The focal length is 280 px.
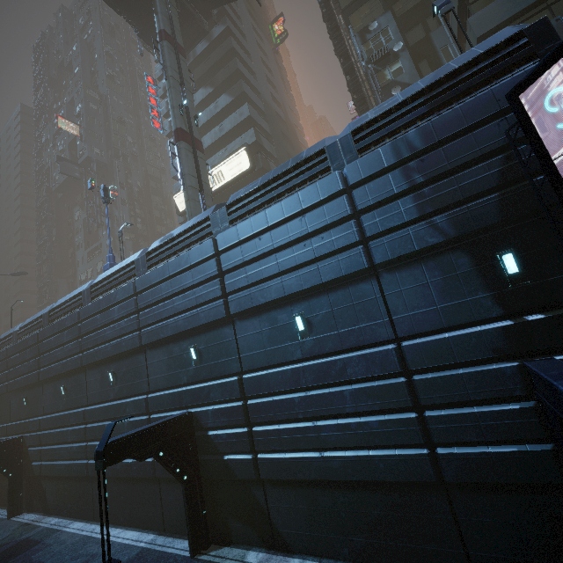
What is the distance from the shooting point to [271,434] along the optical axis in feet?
32.7

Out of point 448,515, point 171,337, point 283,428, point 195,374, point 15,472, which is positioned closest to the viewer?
point 448,515

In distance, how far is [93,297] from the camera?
59.9 feet

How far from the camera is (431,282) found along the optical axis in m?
8.02

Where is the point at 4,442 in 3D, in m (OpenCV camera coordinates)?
(-19.16, 11.18, 19.50)

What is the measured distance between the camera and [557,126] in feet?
22.5

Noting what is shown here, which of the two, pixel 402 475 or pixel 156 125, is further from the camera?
pixel 156 125

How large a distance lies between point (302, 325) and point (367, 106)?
20.9 m

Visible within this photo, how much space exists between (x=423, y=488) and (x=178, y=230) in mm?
14322

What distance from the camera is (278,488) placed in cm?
987

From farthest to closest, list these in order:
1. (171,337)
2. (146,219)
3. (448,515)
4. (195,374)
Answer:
(146,219)
(171,337)
(195,374)
(448,515)

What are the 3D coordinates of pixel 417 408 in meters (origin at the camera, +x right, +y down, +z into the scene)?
(3.82, 3.57, 7.91)

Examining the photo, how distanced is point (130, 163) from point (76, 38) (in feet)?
111

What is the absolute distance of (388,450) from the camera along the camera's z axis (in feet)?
26.4

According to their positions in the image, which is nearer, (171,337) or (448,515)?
(448,515)

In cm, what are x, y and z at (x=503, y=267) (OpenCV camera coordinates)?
(565, -35, 716)

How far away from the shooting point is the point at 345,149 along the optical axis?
10.0 metres

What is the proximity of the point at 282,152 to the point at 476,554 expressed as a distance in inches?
1323

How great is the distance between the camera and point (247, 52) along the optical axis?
33594 mm

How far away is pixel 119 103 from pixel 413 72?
5231 centimetres

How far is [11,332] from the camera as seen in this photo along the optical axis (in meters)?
24.7

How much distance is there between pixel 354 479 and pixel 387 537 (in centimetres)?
165

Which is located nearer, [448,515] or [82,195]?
[448,515]
